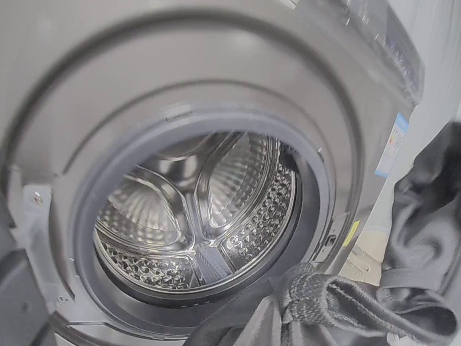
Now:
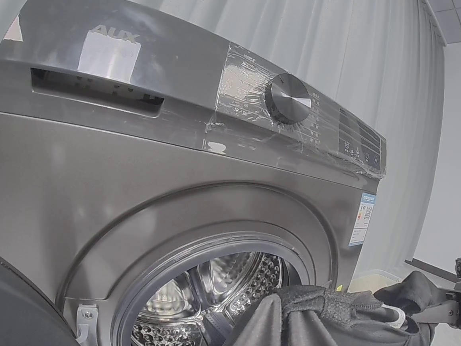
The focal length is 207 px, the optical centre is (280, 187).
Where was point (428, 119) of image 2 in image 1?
[449, 87]
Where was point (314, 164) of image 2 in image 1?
[359, 47]
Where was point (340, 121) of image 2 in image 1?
[387, 16]
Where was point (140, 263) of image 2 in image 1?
[114, 117]
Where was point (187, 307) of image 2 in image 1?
[180, 239]
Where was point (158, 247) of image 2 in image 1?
[144, 96]
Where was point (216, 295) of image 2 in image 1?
[213, 228]
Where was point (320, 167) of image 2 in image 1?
[364, 54]
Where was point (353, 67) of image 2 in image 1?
hidden
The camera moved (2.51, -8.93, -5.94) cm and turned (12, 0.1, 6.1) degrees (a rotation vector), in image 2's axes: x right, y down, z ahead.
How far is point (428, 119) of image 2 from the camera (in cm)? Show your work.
Same point in image 1: (449, 87)
Lens distortion: too large to triangulate
Estimated depth ≈ 168.7 cm
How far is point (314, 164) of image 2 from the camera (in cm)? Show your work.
Same point in image 1: (359, 47)
Lens distortion: too large to triangulate
Estimated depth ≈ 28.5 cm
